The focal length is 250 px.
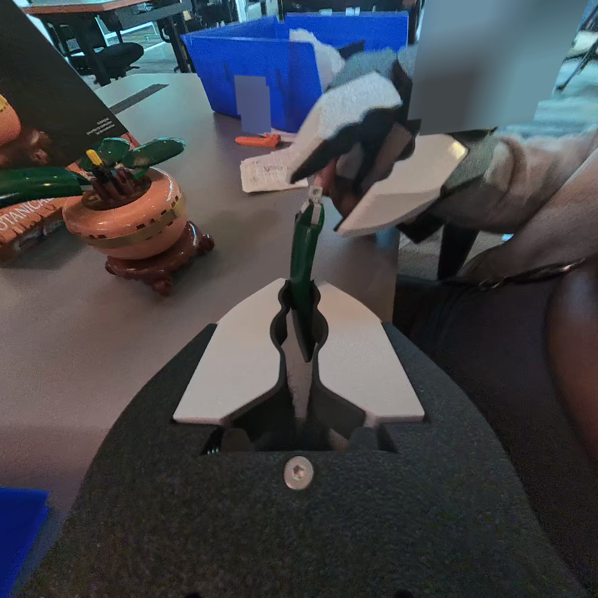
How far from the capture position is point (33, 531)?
11.4 cm

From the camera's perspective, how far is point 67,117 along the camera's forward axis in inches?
10.00

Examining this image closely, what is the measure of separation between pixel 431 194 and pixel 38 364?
281 millimetres

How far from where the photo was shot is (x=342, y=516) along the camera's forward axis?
0.044m

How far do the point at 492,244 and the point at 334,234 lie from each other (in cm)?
122.6

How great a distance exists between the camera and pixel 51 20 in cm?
170.1

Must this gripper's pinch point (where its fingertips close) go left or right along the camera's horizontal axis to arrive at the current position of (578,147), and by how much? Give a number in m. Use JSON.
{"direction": "right", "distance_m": 0.256}

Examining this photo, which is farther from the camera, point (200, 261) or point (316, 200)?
point (200, 261)

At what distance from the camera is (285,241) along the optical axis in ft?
0.809

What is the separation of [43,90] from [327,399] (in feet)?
1.254

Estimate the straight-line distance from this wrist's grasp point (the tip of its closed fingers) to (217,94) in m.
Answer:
0.476

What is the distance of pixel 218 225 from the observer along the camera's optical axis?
27.0 centimetres

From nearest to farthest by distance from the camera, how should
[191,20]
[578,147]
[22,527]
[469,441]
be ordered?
1. [469,441]
2. [22,527]
3. [578,147]
4. [191,20]

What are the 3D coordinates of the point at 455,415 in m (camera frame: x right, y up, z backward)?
(0.040, -0.029, -0.064)

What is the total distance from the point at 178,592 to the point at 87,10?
265.8 cm

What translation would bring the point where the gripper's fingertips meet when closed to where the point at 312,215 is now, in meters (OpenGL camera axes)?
(0.006, 0.027, 0.036)

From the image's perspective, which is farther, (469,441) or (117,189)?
(117,189)

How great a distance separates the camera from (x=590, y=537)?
142mm

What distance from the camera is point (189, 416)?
0.211ft

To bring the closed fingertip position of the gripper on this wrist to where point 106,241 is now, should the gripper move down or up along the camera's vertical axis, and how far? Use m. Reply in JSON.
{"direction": "up", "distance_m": 0.030}

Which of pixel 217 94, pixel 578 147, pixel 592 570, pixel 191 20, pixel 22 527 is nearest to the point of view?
pixel 22 527

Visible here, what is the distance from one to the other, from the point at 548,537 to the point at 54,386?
0.336m

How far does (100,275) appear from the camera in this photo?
9.28 inches

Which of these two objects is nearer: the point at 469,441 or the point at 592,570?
the point at 469,441

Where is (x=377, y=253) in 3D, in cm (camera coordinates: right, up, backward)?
(7.2, 4.2, -22.9)

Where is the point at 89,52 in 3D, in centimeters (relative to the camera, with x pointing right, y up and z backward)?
(-147.4, 173.3, -176.6)

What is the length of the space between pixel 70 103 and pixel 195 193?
0.137 metres
